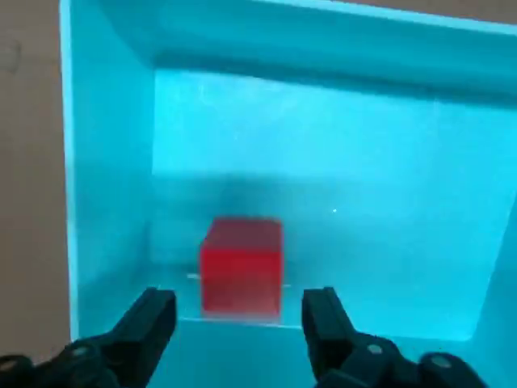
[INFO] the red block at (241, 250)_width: 5 centimeters
